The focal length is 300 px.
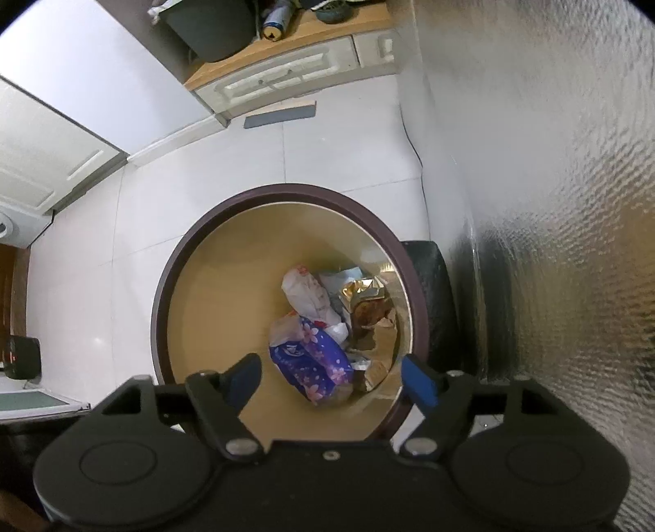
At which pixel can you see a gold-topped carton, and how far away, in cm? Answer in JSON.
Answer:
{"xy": [362, 295], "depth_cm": 38.8}

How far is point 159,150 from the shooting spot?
0.943 meters

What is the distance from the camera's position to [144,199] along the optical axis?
38.15 inches

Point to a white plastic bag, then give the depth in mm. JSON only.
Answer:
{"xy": [305, 293], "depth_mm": 402}

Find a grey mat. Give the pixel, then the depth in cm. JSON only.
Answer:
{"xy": [281, 117], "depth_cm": 85.7}

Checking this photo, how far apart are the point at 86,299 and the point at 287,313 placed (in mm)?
1151

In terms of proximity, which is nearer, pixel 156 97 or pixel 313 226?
pixel 313 226

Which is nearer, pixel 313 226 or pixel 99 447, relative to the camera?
pixel 99 447

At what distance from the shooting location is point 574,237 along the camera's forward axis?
11.1 centimetres

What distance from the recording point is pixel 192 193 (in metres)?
0.904

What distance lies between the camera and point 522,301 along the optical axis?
19.3 centimetres

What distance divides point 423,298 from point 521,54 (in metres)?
0.171

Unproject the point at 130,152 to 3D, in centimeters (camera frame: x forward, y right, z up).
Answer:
(92.0, -80.3, 52.0)

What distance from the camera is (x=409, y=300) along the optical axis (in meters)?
0.210

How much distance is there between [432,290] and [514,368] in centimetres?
24.6

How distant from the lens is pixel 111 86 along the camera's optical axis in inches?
22.65

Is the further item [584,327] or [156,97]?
[156,97]

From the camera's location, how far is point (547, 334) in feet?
0.499

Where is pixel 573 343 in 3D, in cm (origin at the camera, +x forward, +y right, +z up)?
(11.9, 12.3, -3.0)

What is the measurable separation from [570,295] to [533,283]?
0.049 meters

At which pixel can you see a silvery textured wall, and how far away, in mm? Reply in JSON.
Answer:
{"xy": [553, 205], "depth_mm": 126}
